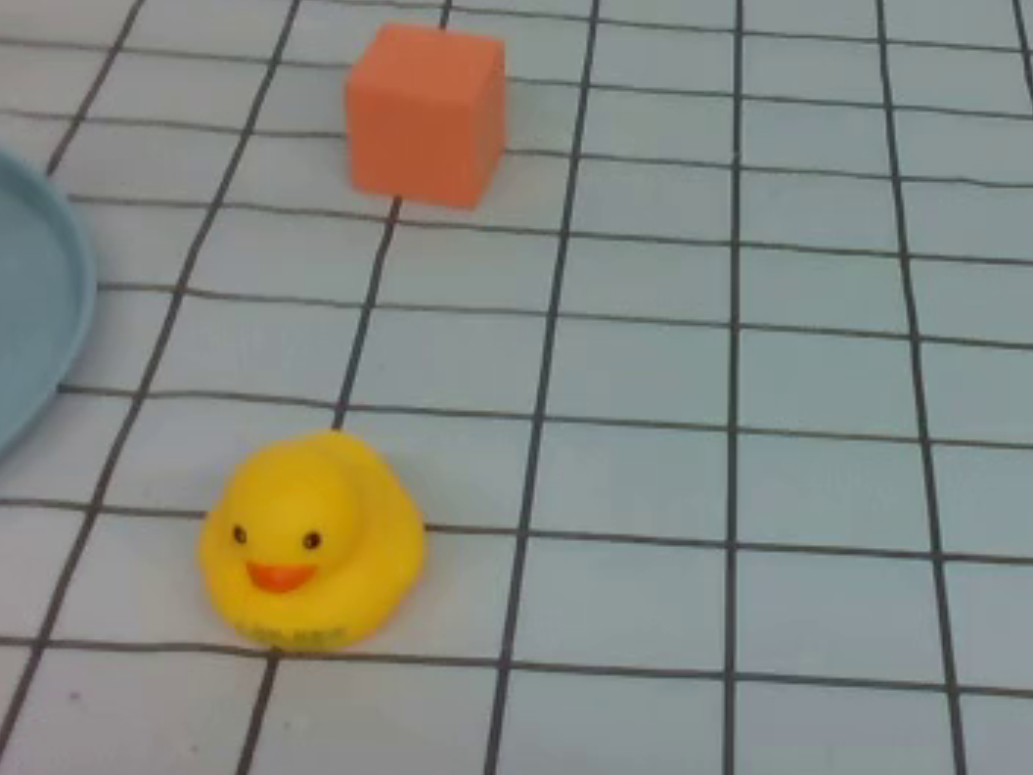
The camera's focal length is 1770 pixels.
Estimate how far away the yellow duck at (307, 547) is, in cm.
38.1
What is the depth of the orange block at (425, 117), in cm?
50.9
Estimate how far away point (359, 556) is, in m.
0.369
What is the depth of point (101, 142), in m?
0.521
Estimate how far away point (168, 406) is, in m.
0.436
